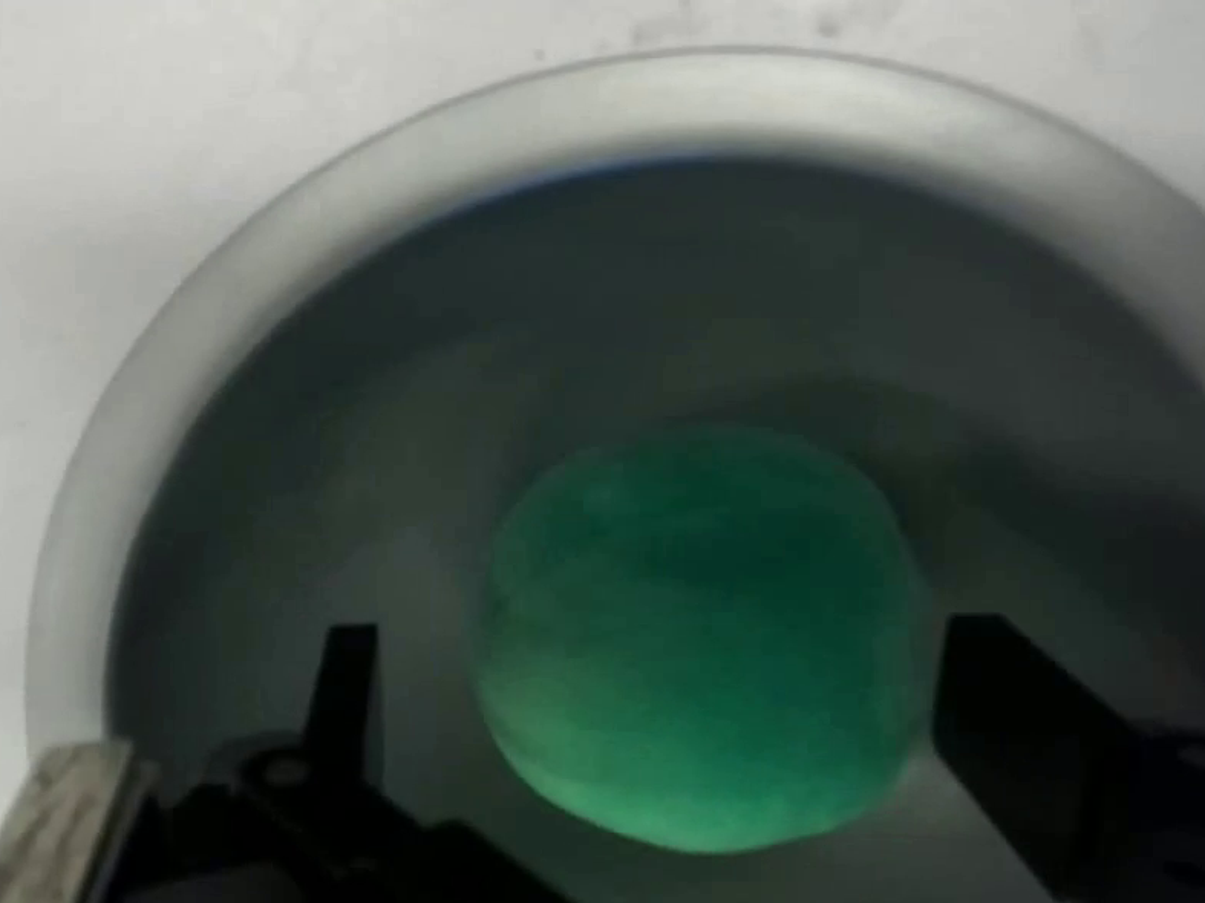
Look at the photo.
(1) Width of the green plush toy at column 705, row 635 please. (Unit: centimeters) Just the number.
Solution: 5.7
(2) Distance from the green plush toy at column 705, row 635 to the sink at column 743, row 98, in centimeters? Just the number.
Solution: 6.2
(3) what is distance of the sink at column 743, row 98 to the camera
(Unit: centimeters) Just the number.
Solution: 12.9
